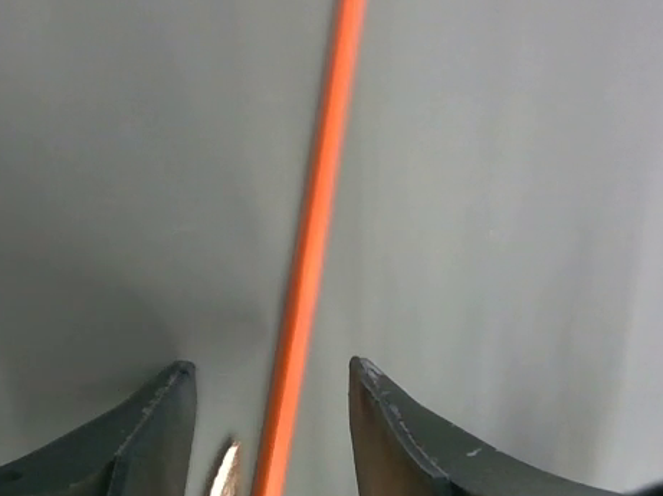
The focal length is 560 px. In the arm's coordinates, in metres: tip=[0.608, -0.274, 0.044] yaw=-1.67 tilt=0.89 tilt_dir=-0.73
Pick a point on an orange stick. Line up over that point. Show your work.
Orange stick: at (319, 197)
Where the gripper would land: (246, 362)
Offset right in the picture ≈ 0.023 m
Offset up in the picture ≈ 0.045 m
Picture right, in the arm's axes = (cos(yaw), sin(yaw)) = (cos(-1.67), sin(-1.67)) = (-0.099, -0.995)
Picture up, in the arm's axes = (-sin(yaw), cos(yaw)) = (0.995, -0.099)
Move = offset right × picture right + offset up × picture up = 0.023 × (-0.099, -0.995) + 0.045 × (0.995, -0.099) = (0.042, -0.027) m
Target = tip + move = (0.608, -0.274) + (0.042, -0.027) = (0.650, -0.301) m
Length of the move = √(0.042² + (-0.027)²) = 0.050 m
Lined up before the move (within 0.02 m)? 0.050 ≥ 0.02, so no
